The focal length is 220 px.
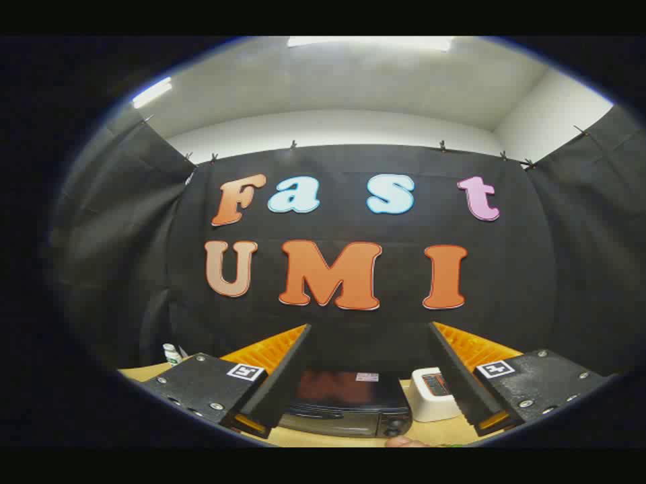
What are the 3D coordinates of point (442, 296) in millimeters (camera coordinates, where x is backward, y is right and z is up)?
(-692, 426, -228)

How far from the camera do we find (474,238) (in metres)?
0.735

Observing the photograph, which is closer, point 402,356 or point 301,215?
point 402,356

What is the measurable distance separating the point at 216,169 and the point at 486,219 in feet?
4.681

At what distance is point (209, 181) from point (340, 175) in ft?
2.472

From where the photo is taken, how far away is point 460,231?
2.478 ft

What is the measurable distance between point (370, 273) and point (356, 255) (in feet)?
0.303

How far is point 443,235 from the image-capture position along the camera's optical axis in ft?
2.505

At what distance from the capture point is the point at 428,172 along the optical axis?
869 mm

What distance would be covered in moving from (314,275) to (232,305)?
15.56 inches

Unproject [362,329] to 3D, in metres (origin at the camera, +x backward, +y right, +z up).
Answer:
(-0.712, 0.127, -0.352)

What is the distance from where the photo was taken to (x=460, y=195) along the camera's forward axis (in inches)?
31.66

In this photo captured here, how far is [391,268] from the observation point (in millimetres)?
759

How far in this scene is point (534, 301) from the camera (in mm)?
585

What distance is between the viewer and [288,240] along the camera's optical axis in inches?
34.45

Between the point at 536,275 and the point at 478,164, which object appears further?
the point at 478,164

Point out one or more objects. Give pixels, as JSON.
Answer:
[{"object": "small white box-like gadget", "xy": [431, 396]}, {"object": "green cap", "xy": [171, 353]}, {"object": "light wood tabletop", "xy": [338, 438]}, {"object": "toaster oven", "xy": [344, 403]}]
